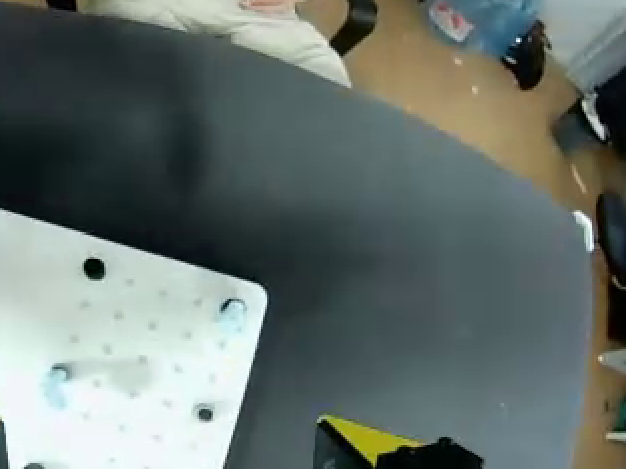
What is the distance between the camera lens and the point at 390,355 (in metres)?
0.277

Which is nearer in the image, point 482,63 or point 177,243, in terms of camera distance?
point 177,243

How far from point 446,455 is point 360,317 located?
0.638 ft

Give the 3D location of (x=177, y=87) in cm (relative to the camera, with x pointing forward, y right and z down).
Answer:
(28.0, -9.0, -10.7)

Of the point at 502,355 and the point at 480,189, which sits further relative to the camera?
the point at 480,189

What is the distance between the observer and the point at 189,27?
61.3cm

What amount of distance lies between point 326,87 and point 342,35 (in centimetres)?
49.8

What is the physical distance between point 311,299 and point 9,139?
0.737 ft

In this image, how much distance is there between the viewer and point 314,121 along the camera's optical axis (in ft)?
1.029

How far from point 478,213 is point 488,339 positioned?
0.345 ft

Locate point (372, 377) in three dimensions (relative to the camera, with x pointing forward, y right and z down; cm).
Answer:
(26.7, 4.2, 9.1)

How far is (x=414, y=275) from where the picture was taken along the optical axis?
1.000 feet

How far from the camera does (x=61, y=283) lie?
0.662 feet

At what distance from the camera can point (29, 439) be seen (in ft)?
0.549

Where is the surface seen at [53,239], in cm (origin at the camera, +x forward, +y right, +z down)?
(20.7, -14.4, 0.1)

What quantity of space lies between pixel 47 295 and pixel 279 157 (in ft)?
0.577

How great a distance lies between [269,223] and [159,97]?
0.117m

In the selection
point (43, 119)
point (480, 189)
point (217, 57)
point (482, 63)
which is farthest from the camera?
point (482, 63)

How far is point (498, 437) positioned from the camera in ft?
0.987

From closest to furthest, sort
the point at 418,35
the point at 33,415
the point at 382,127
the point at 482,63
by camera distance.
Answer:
the point at 33,415, the point at 382,127, the point at 418,35, the point at 482,63

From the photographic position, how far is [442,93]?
1558 millimetres

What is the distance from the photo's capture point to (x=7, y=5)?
0.836ft
